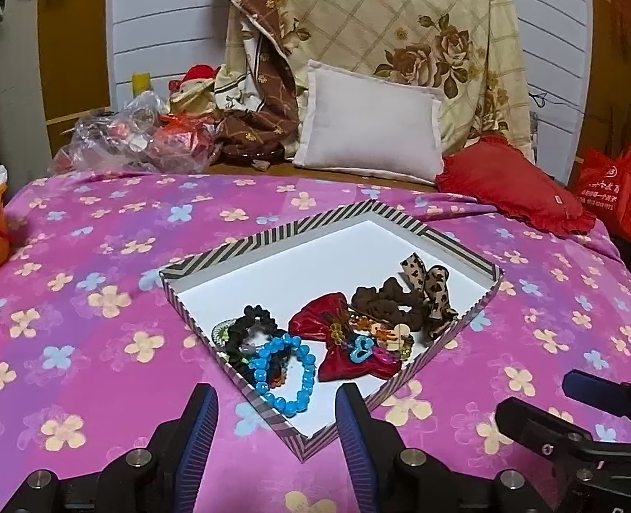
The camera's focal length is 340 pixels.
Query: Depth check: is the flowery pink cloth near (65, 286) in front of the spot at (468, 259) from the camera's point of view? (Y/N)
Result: Y
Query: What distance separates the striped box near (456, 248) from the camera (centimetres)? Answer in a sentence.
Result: Measured from the camera, the striped box near (456, 248) is 42.4 cm away.
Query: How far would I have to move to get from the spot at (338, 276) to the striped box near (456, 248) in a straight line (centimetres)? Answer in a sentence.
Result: Measured point to point, the spot at (338, 276) and the striped box near (456, 248) are 16.6 cm apart.
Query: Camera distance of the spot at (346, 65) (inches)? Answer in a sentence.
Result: The estimated depth of the spot at (346, 65) from the camera is 37.2 in.
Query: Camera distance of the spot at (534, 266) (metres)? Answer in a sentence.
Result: Along the camera's viewing axis, the spot at (534, 266) is 0.484 m out.
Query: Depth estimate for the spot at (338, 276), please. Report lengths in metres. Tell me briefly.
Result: The depth of the spot at (338, 276) is 0.389 m.
